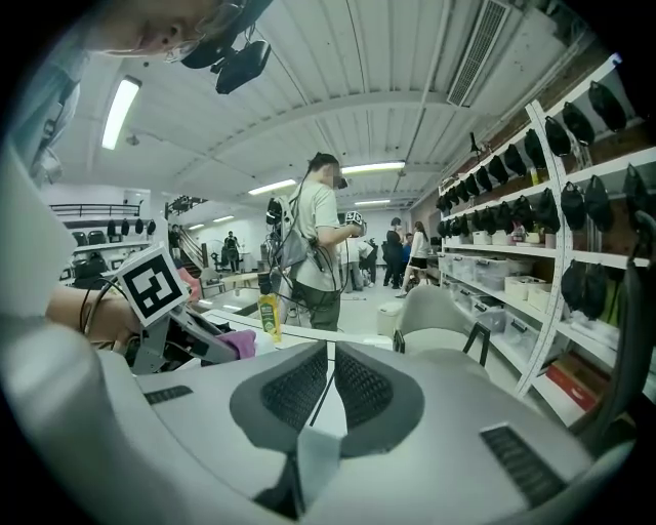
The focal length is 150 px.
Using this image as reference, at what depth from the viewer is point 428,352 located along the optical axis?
29.59 inches

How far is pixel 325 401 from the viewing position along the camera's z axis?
0.749 ft

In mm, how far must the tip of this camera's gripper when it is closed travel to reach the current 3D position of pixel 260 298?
353

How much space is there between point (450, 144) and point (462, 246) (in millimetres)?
2177

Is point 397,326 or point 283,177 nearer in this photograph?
point 397,326

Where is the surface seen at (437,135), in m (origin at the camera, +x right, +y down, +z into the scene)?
(1.837, -2.273, 1.913)

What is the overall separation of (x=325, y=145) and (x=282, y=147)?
31.11 inches

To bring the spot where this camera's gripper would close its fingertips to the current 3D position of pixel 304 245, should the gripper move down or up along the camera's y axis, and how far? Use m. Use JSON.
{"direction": "up", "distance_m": 0.159}

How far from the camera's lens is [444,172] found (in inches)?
109.30

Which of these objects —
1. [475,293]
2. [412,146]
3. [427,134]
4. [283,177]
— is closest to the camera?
[475,293]

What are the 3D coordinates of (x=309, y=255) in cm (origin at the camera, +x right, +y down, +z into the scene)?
(-13.1, -5.0, 85.0)

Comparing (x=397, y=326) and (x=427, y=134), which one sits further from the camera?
(x=427, y=134)

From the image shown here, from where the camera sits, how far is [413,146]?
92.31 inches

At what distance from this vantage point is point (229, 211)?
4.276 metres

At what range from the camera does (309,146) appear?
2410 millimetres

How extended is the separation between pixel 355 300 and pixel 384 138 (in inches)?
120.74

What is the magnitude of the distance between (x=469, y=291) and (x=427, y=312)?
1.351m

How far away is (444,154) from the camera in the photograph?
7.994 ft

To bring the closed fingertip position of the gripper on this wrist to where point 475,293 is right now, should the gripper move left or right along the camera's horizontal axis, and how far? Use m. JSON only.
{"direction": "right", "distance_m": 1.689}

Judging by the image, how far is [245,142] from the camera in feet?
5.735

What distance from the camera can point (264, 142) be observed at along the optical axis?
2099 millimetres

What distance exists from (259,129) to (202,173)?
2.045 metres

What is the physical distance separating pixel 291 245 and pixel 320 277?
0.776 ft

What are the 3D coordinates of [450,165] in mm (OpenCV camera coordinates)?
(2493, -2105, 2446)

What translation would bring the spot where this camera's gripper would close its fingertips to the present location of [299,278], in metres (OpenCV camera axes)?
(-0.180, 0.024, 0.755)

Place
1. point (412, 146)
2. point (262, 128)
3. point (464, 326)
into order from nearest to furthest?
point (464, 326) → point (262, 128) → point (412, 146)

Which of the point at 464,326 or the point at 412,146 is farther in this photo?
the point at 412,146
